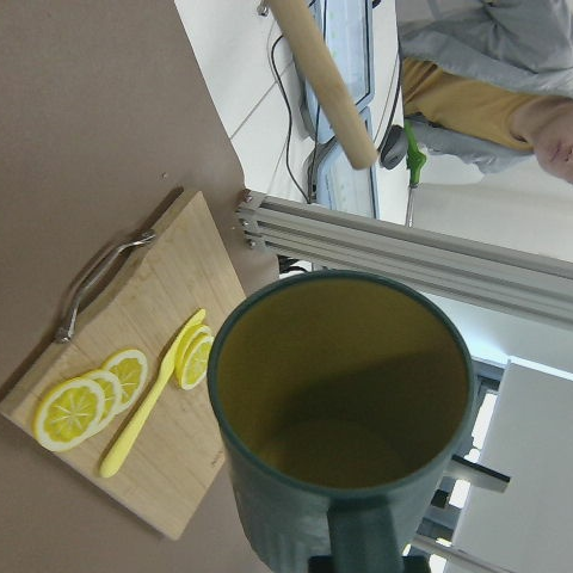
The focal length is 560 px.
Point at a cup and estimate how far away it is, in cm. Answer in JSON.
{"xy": [343, 379], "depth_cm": 20.2}
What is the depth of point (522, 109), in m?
1.468
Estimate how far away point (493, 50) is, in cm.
140.2
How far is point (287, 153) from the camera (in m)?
0.871
